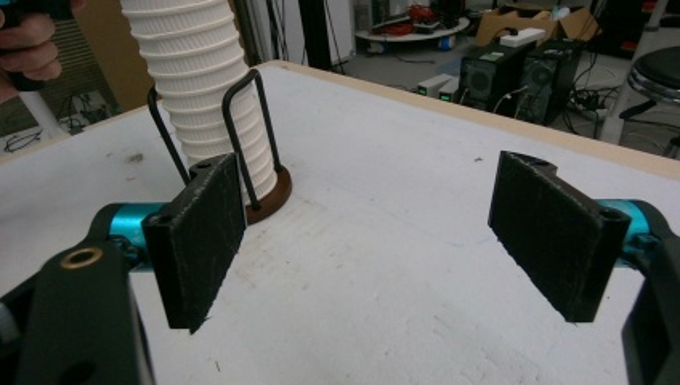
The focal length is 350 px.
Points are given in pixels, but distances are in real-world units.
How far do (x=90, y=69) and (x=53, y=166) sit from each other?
6.696ft

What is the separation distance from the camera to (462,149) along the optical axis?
0.396 meters

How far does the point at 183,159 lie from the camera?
44.8cm

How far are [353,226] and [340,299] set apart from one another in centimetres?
7.7

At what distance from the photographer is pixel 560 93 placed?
1.605m

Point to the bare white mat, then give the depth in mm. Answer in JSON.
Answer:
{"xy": [385, 265], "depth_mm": 274}

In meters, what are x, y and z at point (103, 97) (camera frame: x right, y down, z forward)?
(-1.394, -0.565, 2.039)

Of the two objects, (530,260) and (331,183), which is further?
(331,183)

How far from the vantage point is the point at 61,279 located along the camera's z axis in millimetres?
61

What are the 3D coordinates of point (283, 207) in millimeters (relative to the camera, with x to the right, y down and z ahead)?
(-56, 15, 347)

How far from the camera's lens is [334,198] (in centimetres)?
35.1

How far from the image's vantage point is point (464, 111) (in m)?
0.491

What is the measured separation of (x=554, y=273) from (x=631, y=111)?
1.068 metres

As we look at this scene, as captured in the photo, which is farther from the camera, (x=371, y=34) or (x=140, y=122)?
(x=371, y=34)

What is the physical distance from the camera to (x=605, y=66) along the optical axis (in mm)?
2114

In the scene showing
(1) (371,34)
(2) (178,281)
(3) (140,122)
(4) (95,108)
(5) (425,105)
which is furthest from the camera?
(1) (371,34)

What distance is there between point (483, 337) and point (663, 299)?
0.174m

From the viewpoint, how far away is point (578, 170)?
344 mm
